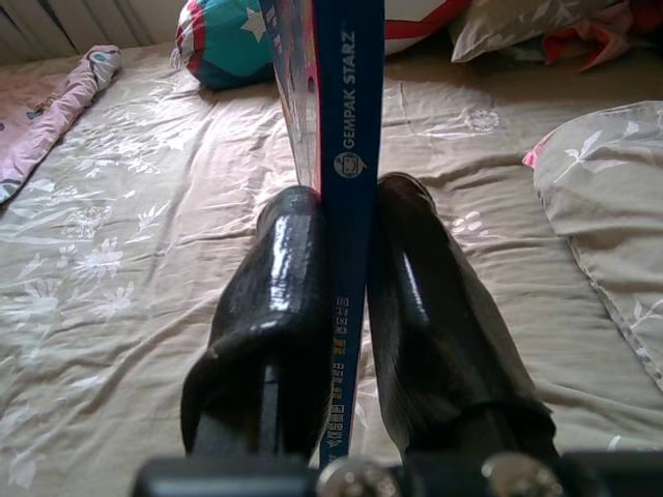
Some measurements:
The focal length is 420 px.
### Give me the depth of point (91, 100). A rough figure will do.
Approx. 1037 mm

### Give me the depth of point (135, 300). A rough figure will do.
Approx. 563 mm

### Give me the depth of point (607, 127). A rough figure will do.
Approx. 496 mm

### Give me the depth of point (477, 251). A rough figure will do.
Approx. 538 mm

### Give me the depth of point (548, 181). A rough figure will do.
Approx. 529 mm

### Give me the depth of point (96, 238). A rough figure will do.
Approx. 674 mm

### Give me the depth of point (343, 404). A rough figure will do.
Approx. 122 mm

